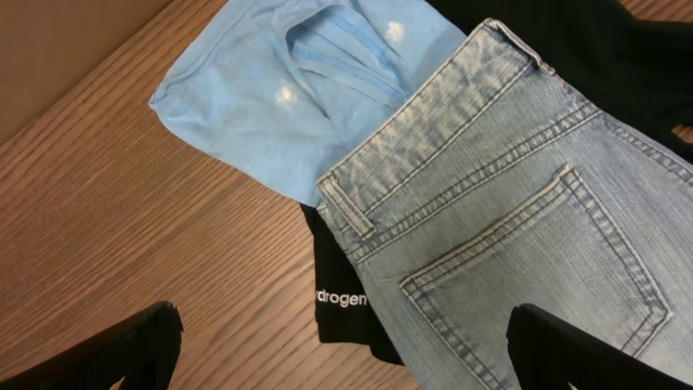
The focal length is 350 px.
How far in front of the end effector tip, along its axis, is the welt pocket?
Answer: 11.1 cm
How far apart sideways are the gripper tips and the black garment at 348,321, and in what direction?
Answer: 0.3 cm right
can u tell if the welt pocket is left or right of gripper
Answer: right
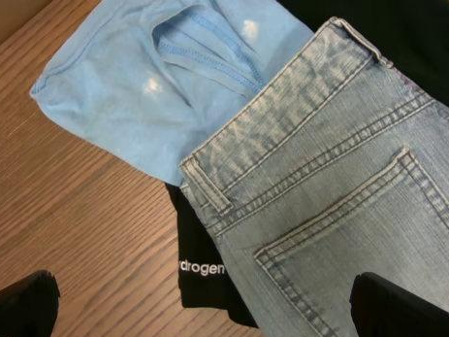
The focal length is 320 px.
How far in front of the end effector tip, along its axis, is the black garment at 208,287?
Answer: 12.5 cm
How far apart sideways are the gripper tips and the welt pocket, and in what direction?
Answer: 13.1 cm right
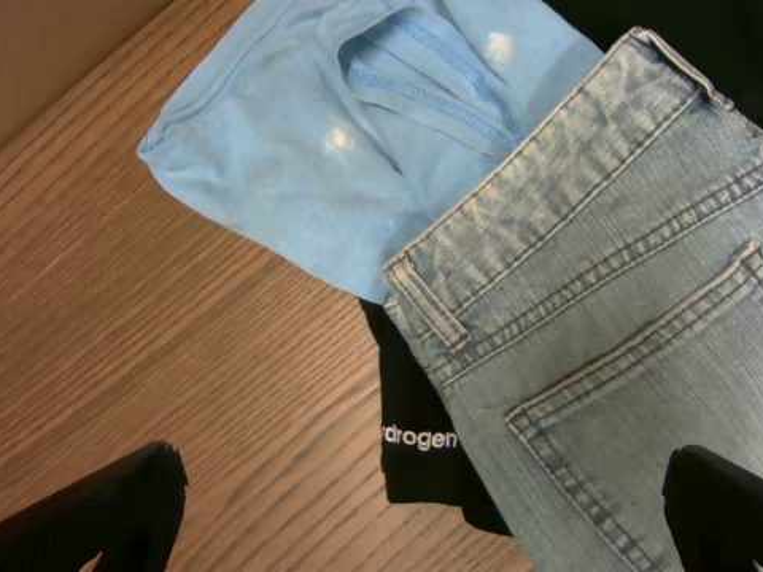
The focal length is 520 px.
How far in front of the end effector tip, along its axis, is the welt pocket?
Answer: 11.1 cm
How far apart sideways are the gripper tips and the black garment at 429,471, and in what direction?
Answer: 0.3 cm right
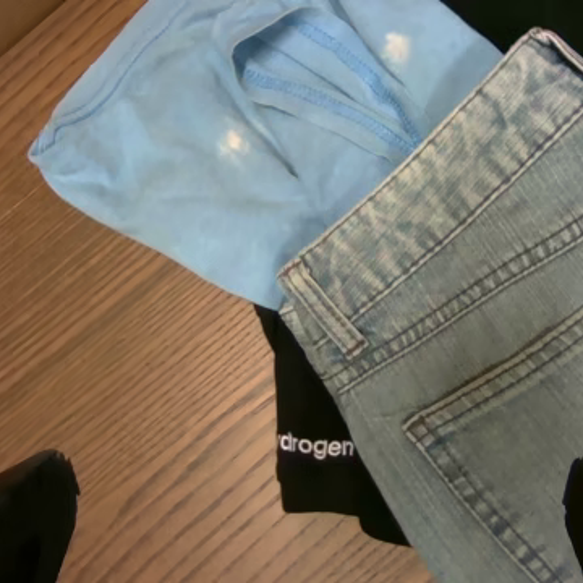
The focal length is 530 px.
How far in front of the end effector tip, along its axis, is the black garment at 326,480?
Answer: 12.4 cm
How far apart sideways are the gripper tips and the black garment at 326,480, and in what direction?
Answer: 0.3 cm right
